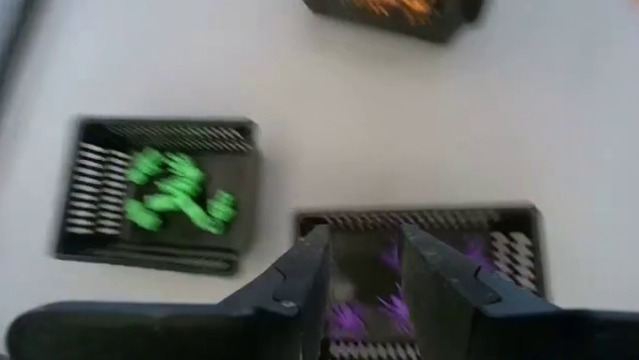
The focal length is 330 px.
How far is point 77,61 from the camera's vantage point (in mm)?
337

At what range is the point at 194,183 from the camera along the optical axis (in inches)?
11.14

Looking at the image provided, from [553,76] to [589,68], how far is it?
1.07 inches

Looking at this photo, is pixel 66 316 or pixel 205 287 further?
pixel 205 287

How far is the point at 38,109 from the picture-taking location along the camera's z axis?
33.5 centimetres

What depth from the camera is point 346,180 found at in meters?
0.27

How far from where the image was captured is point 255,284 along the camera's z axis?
6.6cm

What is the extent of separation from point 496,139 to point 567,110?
0.06 m

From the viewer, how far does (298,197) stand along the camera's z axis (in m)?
0.28

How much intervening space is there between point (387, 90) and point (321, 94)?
58 millimetres

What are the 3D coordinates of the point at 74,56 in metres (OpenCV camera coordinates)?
(-0.253, -0.128, 0.339)

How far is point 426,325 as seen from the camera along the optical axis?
7.7 cm

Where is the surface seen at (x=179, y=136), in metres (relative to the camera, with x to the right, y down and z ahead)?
(-0.114, -0.036, 0.267)

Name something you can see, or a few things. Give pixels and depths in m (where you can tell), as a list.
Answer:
- orange tray (395, 8)
- green tray (158, 195): 0.282 m

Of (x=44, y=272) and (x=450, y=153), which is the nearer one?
(x=450, y=153)

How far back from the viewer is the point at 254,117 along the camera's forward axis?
0.969 feet

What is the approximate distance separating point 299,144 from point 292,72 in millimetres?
67

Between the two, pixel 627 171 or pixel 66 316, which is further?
pixel 627 171
